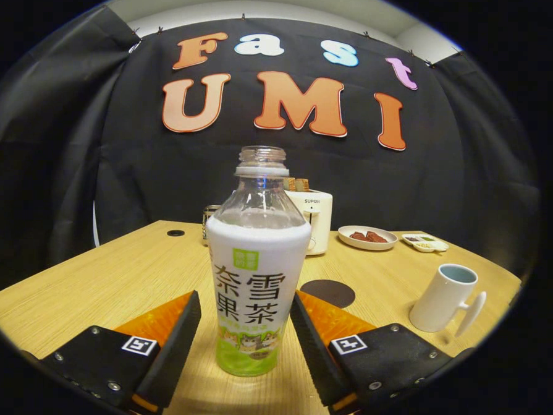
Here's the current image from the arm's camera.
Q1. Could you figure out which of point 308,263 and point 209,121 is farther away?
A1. point 209,121

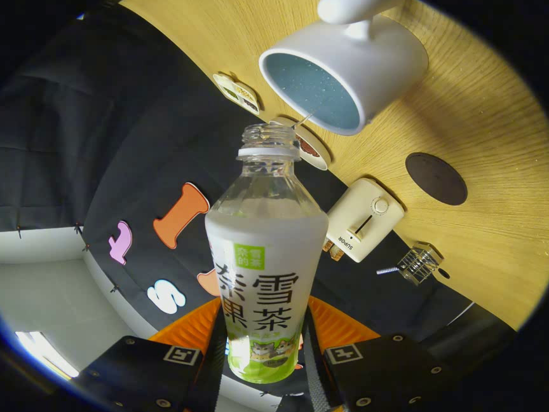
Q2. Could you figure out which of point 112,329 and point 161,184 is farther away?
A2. point 112,329

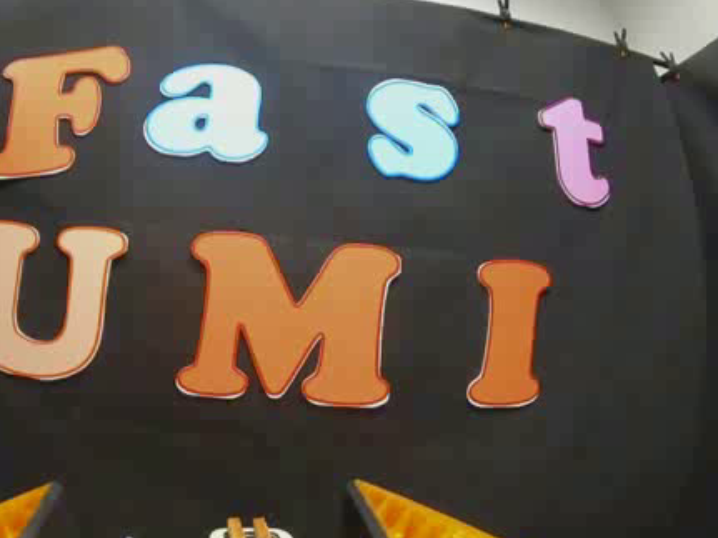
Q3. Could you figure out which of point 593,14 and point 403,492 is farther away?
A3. point 593,14

